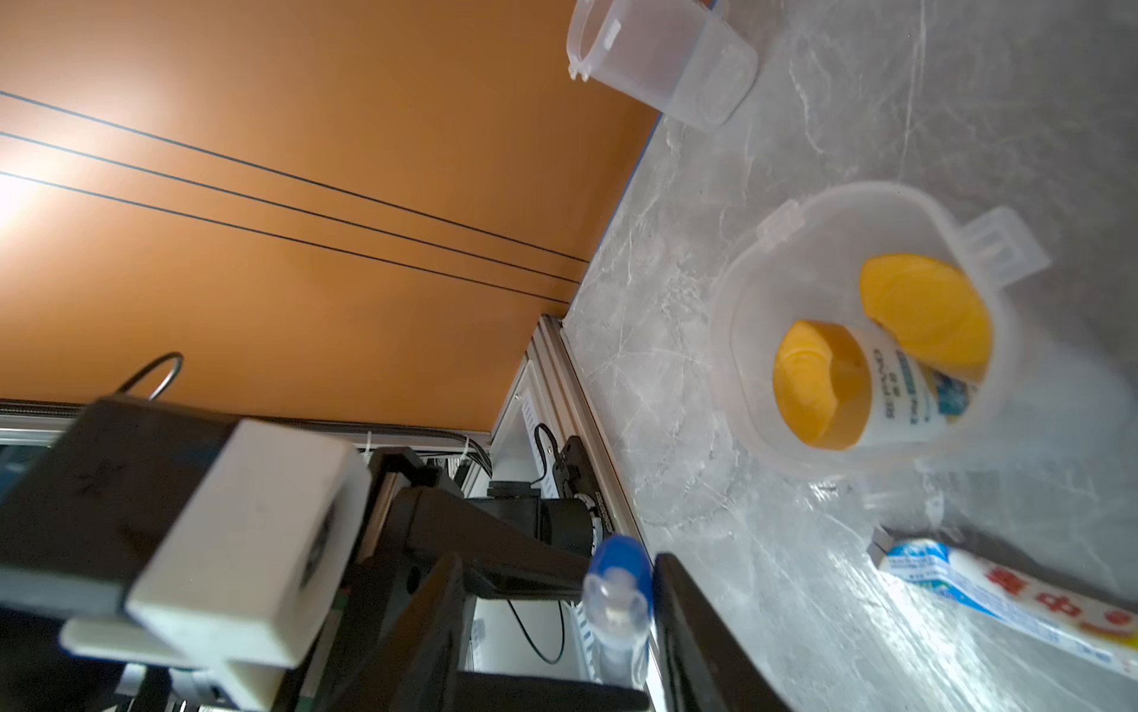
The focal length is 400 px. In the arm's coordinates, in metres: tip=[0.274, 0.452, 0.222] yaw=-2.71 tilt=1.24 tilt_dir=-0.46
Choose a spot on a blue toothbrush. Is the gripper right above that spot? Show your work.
Blue toothbrush: at (616, 591)
Going straight down, the gripper lands at: (558, 575)
Error right in the picture: about 0.014 m
Error up in the picture: about -0.002 m
Picture right, in the arm's axes = (cos(yaw), sin(yaw)) = (cos(-2.71), sin(-2.71)) = (-0.908, -0.418)
Picture up, in the arm's axes = (-sin(yaw), cos(yaw)) = (0.418, -0.908)
Move = error right * picture right + error up * picture up = 0.014 * (-0.908, -0.418) + (-0.002) * (0.418, -0.908) = (-0.014, -0.004) m
Target = tip + move = (0.274, 0.452) + (-0.014, -0.004) = (0.260, 0.448) m
Distance to move = sqrt((-0.014)^2 + (-0.004)^2) = 0.015 m
Lined up (within 0.02 m)? 0.015 < 0.02, so yes
